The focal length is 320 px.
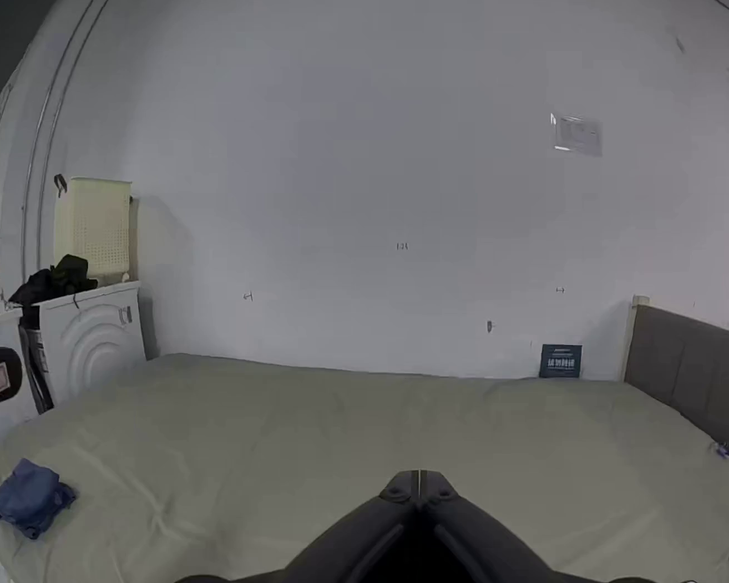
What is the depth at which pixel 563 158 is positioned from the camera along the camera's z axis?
98.7 cm

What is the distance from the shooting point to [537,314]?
105.7cm

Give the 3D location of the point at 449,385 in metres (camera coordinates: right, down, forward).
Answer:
(0.272, 0.306, 0.967)

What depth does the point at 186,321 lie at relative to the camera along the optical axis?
137.4cm

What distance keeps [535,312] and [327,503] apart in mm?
977

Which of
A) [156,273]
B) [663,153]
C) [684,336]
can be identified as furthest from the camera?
[156,273]

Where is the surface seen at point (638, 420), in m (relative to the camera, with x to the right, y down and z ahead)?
(0.732, 0.331, 0.573)

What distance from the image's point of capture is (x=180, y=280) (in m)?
1.363

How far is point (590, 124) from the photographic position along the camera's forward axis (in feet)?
3.097

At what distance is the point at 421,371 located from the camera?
1165 mm

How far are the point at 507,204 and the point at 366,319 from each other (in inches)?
26.69

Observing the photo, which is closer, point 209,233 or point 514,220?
point 514,220

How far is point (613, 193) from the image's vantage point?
94.9 centimetres

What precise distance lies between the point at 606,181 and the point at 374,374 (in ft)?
3.888

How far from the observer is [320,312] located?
4.022ft

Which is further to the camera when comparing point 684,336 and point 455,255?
point 455,255

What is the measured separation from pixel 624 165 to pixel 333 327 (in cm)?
136.6

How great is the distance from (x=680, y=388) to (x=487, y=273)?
772 mm

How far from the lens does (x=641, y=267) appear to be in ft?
3.086

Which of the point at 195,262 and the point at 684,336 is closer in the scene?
the point at 684,336

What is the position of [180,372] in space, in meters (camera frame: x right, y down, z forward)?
(-0.720, 0.279, 1.068)

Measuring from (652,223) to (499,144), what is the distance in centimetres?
73.0

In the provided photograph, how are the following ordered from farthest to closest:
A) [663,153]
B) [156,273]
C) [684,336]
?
1. [156,273]
2. [663,153]
3. [684,336]
